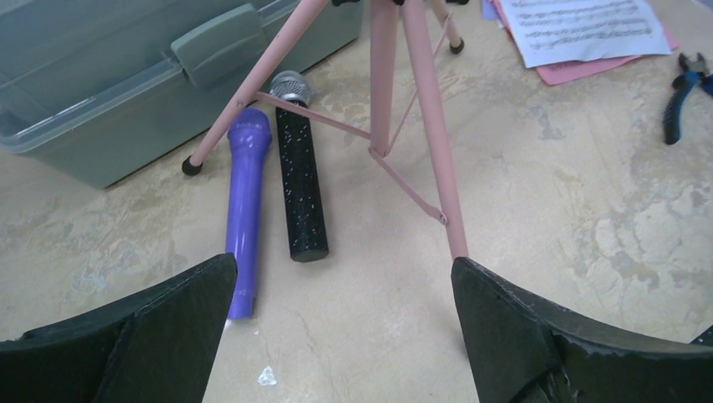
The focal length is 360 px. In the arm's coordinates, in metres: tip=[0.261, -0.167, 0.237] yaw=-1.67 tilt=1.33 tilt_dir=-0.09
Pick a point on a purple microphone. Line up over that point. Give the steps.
Purple microphone: pixel (248, 130)
Going straight down, the gripper lands at: (360, 338)
Gap right in the picture ~ -0.123 m
Gap up in the picture ~ 0.210 m
Picture right, in the arm's axes = (cos(yaw), sin(yaw)) = (cos(-1.67), sin(-1.67)) = (-0.099, -0.995)
Picture up, in the arm's axes = (-sin(yaw), cos(yaw)) = (0.995, -0.099)
Move = gap right * picture right + gap up * picture up = -0.123 * (-0.099, -0.995) + 0.210 * (0.995, -0.099) = (0.221, 0.102) m
New position = tip + move = (0.261, -0.167) + (0.221, 0.102) = (0.482, -0.065) m
Length of the move = sqrt(0.221**2 + 0.102**2) = 0.243 m
Lined up before the move (within 0.02 m)? 0.243 >= 0.02, so no
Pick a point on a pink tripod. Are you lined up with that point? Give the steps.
Pink tripod: pixel (253, 81)
Going straight down, the gripper lands at: (360, 338)
Gap right in the picture ~ -0.083 m
Gap up in the picture ~ 0.177 m
Picture right, in the arm's axes = (cos(yaw), sin(yaw)) = (cos(-1.67), sin(-1.67)) = (-0.099, -0.995)
Picture up, in the arm's axes = (-sin(yaw), cos(yaw)) = (0.995, -0.099)
Move = gap right * picture right + gap up * picture up = -0.083 * (-0.099, -0.995) + 0.177 * (0.995, -0.099) = (0.184, 0.065) m
New position = tip + move = (0.261, -0.167) + (0.184, 0.065) = (0.445, -0.102) m
Length of the move = sqrt(0.184**2 + 0.065**2) = 0.195 m
Lined up (within 0.02 m)? 0.195 >= 0.02, so no
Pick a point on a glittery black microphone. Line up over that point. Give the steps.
Glittery black microphone: pixel (288, 87)
Going straight down, the gripper lands at: (360, 338)
Gap right in the picture ~ -0.083 m
Gap up in the picture ~ 0.270 m
Picture right, in the arm's axes = (cos(yaw), sin(yaw)) = (cos(-1.67), sin(-1.67)) = (-0.099, -0.995)
Picture up, in the arm's axes = (-sin(yaw), cos(yaw)) = (0.995, -0.099)
Move = gap right * picture right + gap up * picture up = -0.083 * (-0.099, -0.995) + 0.270 * (0.995, -0.099) = (0.277, 0.056) m
New position = tip + move = (0.261, -0.167) + (0.277, 0.056) = (0.538, -0.111) m
Length of the move = sqrt(0.277**2 + 0.056**2) = 0.283 m
Lined up before the move (within 0.02 m)? 0.283 >= 0.02, so no
